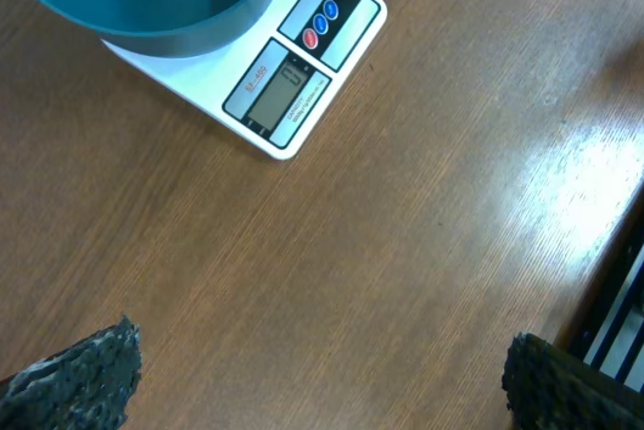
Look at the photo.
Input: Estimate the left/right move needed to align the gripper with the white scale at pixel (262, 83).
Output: left 2.0in
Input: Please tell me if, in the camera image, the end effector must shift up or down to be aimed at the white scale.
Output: up
